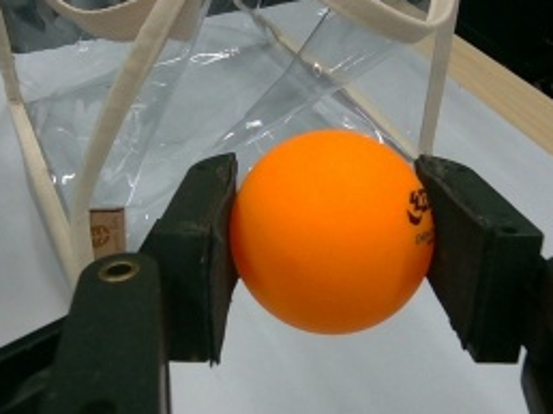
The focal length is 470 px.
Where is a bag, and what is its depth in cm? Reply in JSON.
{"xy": [189, 61], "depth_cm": 42.0}
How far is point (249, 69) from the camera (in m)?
0.425
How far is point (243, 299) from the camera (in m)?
0.264
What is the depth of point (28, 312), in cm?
24.8
